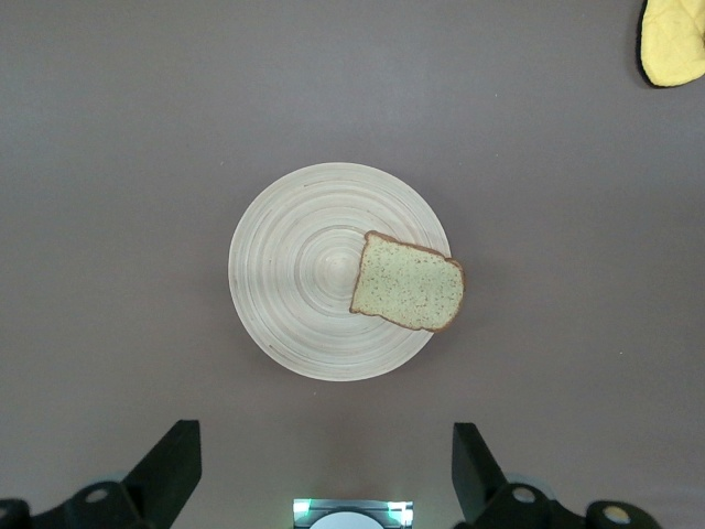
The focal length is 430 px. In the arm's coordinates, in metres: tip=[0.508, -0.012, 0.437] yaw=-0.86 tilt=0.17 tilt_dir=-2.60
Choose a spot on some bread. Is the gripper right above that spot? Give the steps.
Bread: pixel (410, 285)
Spot straight below the gripper: (357, 235)
Offset right in the image ≈ 0.069 m
Offset up in the image ≈ -0.061 m
Image right, in the arm's axes = (cos(yaw), sin(yaw)) = (cos(-0.86), sin(-0.86)) = (0.652, -0.758)
Image up, in the arm's axes = (-sin(yaw), cos(yaw)) = (0.758, 0.652)
Move = offset right × image right + offset up × image up = 0.069 × (0.652, -0.758) + (-0.061) × (0.758, 0.652) = (-0.001, -0.092) m
New position = tip + move = (0.508, -0.012) + (-0.001, -0.092) = (0.507, -0.104) m
Distance to move = √((-0.001)² + (-0.092)²) = 0.092 m
Lined up (within 0.02 m)? 0.092 ≥ 0.02, so no
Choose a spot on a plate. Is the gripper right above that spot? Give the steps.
Plate: pixel (297, 245)
Spot straight below the gripper: (357, 235)
Offset right in the image ≈ -0.081 m
Offset up in the image ≈ -0.012 m
Image right, in the arm's axes = (cos(yaw), sin(yaw)) = (cos(-0.86), sin(-0.86)) = (0.652, -0.758)
Image up, in the arm's axes = (-sin(yaw), cos(yaw)) = (0.758, 0.652)
Move = offset right × image right + offset up × image up = -0.081 × (0.652, -0.758) + (-0.012) × (0.758, 0.652) = (-0.062, 0.054) m
New position = tip + move = (0.508, -0.012) + (-0.062, 0.054) = (0.446, 0.042) m
Distance to move = √((-0.062)² + 0.054²) = 0.082 m
Lined up (within 0.02 m)? 0.082 ≥ 0.02, so no
